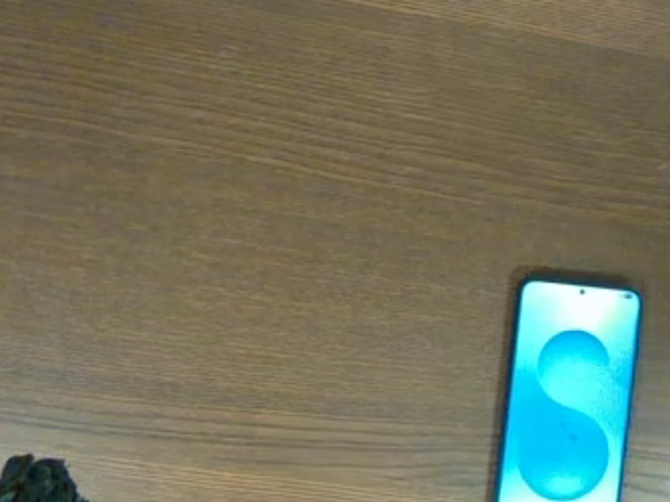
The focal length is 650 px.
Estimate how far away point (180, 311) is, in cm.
37.1
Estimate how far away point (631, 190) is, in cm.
39.5
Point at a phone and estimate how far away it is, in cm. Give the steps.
Pixel: (577, 321)
Endpoints: (506, 406), (629, 420)
Size in the image = √((629 − 506)² + (420 − 406)²) = 124 px
Real size ≈ 7.5 cm
Distance from the camera = focal length × real size / size in the image = 650 × 7.5 / 124 = 39.3 cm
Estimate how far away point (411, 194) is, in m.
0.38
